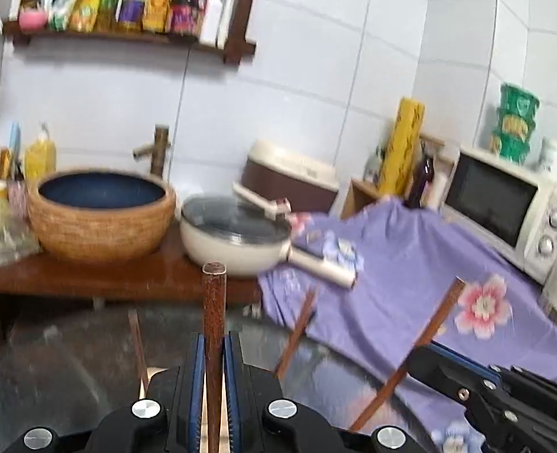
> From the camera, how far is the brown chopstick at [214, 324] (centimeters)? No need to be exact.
About 12 centimeters from the camera.
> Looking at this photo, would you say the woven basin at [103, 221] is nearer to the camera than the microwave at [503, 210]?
Yes
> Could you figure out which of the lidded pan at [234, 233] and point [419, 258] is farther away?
Point [419, 258] is further.
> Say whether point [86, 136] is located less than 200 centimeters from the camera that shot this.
Yes
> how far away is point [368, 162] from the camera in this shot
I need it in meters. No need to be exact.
That's 1.36 meters.
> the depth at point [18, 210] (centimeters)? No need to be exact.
Close to 71 centimeters.
